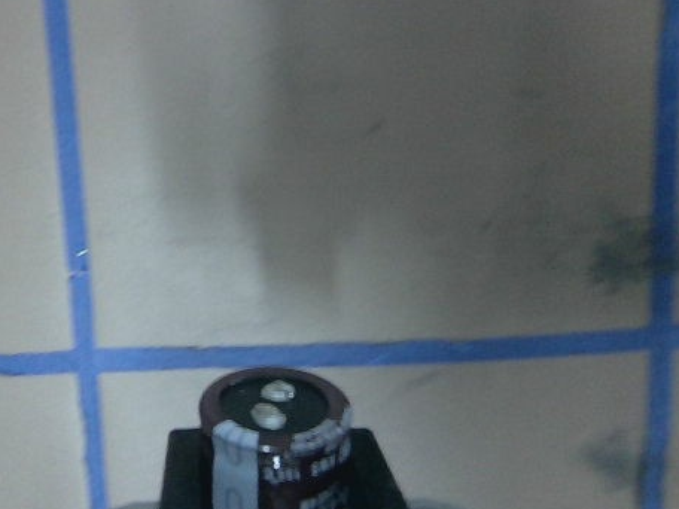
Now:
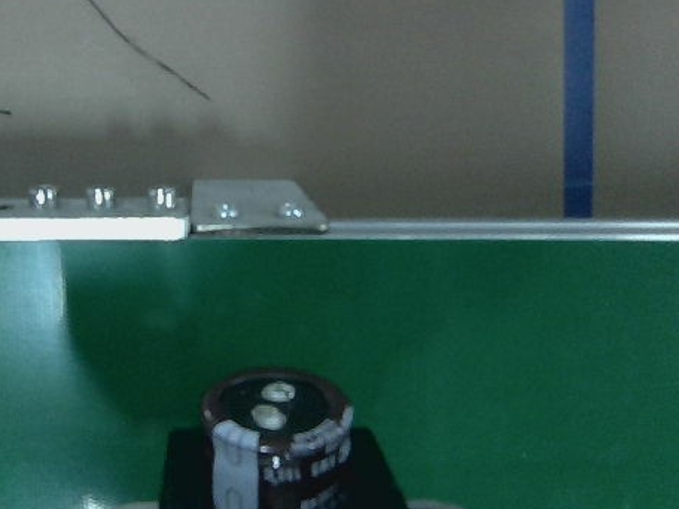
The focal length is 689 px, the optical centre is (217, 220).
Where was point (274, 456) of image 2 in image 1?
moved
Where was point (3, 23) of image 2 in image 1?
out of view
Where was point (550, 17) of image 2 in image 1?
out of view
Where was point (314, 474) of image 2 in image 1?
moved
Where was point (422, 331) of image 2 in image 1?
out of view
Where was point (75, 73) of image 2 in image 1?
out of view
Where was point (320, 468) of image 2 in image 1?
moved
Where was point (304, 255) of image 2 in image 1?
out of view
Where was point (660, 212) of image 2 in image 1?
out of view
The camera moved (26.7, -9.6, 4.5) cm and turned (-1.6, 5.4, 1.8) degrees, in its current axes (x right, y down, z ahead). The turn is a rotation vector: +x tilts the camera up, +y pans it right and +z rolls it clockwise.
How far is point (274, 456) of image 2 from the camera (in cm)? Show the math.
In image 1: it moved, so can't triangulate
Estimated depth ≈ 12.6 cm
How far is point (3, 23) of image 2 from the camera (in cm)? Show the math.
In image 1: out of view, so can't triangulate
Estimated depth ≈ 22.1 cm
